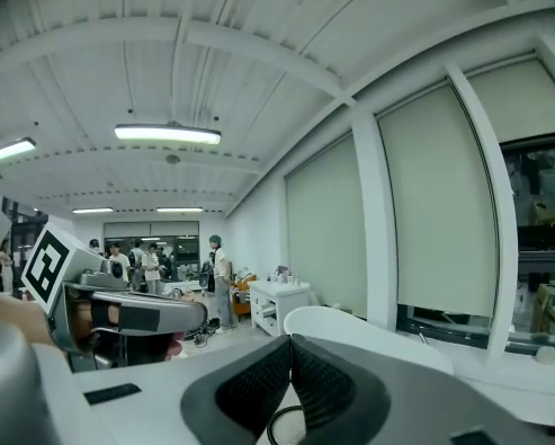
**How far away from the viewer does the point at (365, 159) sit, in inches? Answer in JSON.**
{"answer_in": 56.2}

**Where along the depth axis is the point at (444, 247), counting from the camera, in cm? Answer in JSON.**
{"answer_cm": 89.5}

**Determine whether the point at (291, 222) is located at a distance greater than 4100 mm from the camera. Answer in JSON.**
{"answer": false}

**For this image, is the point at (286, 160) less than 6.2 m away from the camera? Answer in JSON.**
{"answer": true}

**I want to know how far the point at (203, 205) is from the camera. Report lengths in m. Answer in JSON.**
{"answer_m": 4.780}

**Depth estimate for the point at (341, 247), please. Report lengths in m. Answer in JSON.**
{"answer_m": 1.797}

